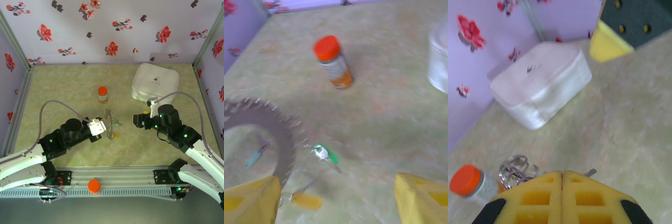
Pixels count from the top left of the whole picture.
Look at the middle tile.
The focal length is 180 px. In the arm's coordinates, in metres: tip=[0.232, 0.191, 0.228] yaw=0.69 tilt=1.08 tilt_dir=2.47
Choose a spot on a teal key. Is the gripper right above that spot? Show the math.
Teal key: pixel (254, 159)
Where the gripper would land: (391, 216)
Error right in the picture: about -0.275 m
Error up in the picture: about 0.123 m
Picture right, in the arm's axes = (cos(yaw), sin(yaw)) = (cos(0.69), sin(0.69)) = (0.771, 0.637)
Picture up, in the arm's axes = (-sin(yaw), cos(yaw)) = (-0.637, 0.771)
Move = error right * picture right + error up * picture up = -0.275 * (0.771, 0.637) + 0.123 * (-0.637, 0.771) = (-0.290, -0.080) m
Target = tip + move = (0.232, 0.191) + (-0.290, -0.080) = (-0.058, 0.111) m
Length of the move = sqrt((-0.290)^2 + (-0.080)^2) = 0.301 m
Lined up (within 0.02 m)? 0.301 >= 0.02, so no
